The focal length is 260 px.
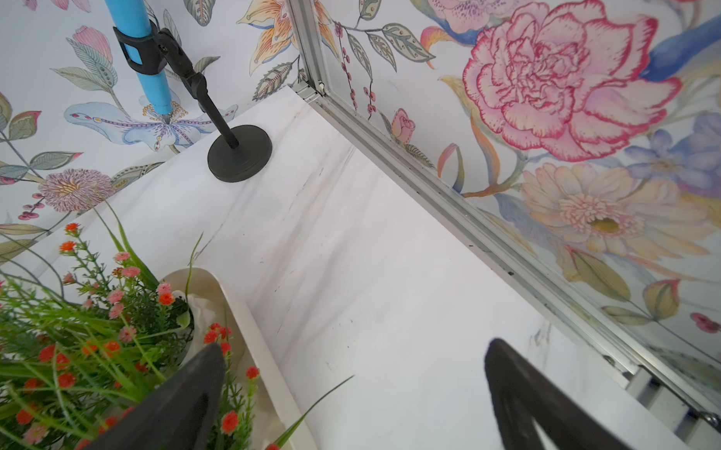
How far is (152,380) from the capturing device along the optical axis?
0.597 feet

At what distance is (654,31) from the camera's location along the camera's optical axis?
0.539ft

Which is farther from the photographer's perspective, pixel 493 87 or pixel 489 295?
pixel 489 295

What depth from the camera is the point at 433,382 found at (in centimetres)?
27.4

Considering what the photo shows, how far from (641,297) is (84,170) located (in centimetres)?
75.9

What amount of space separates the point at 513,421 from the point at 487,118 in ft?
0.940

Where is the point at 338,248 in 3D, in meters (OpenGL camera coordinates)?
(-0.030, -0.029, -0.351)

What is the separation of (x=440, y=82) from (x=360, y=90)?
0.199 metres

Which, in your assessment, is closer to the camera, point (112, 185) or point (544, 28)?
point (544, 28)

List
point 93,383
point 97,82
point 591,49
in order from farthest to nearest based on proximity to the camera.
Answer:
point 97,82
point 591,49
point 93,383

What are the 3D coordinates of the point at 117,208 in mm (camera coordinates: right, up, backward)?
(-411, 25, -423)

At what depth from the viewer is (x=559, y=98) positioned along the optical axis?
22.6 centimetres

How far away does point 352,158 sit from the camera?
1.371 ft

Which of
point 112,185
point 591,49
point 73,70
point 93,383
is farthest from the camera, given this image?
point 112,185

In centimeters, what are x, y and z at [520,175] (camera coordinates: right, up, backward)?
(18.3, 5.4, -30.3)

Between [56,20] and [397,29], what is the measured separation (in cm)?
41.7

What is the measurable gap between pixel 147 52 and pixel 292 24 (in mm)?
266

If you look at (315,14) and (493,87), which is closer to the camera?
(493,87)

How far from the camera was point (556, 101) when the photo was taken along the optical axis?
23.0 centimetres

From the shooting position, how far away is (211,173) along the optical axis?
1.410ft

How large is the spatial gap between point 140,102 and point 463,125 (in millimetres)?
487

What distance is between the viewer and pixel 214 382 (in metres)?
0.093

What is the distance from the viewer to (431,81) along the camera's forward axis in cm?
32.9
